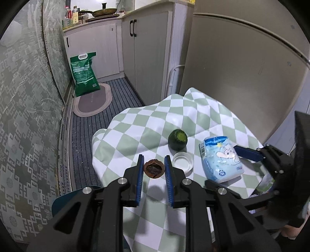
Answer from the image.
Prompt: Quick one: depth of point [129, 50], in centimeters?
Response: 82.9 cm

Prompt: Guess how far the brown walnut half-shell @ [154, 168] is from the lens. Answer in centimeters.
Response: 11.2 cm

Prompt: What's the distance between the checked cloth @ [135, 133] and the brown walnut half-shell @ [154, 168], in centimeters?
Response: 8.3 cm

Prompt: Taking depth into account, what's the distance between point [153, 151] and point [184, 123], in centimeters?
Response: 7.3 cm

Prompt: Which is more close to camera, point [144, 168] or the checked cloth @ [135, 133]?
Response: point [144, 168]

